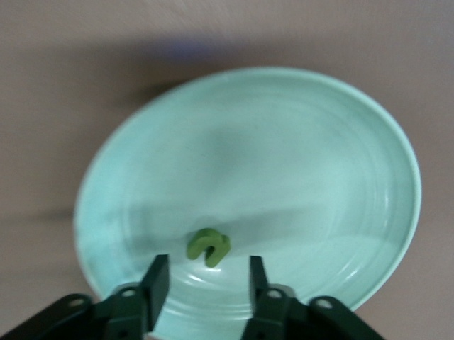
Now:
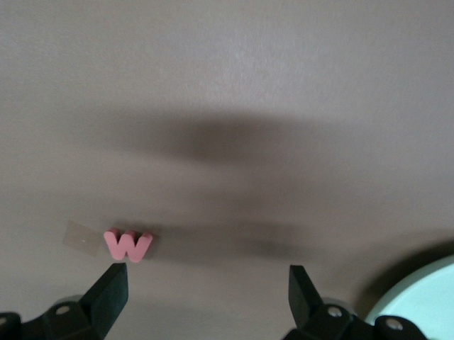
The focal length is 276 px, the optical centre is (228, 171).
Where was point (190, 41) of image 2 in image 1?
out of view
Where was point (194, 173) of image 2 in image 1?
out of view
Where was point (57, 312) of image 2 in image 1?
on the gripper
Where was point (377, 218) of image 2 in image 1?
[50, 101]
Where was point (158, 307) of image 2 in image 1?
out of view
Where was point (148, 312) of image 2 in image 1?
out of view
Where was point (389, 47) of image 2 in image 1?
out of view
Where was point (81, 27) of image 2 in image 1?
out of view
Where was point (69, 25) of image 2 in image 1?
out of view
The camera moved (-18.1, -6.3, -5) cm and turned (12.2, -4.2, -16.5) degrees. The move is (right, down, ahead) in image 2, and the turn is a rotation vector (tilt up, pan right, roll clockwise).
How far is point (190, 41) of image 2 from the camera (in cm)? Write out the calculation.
Match in image 1: out of view, so can't triangulate
Depth ≈ 18.2 cm
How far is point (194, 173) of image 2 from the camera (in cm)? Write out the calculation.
Match in image 1: out of view, so can't triangulate
Depth ≈ 20.4 cm
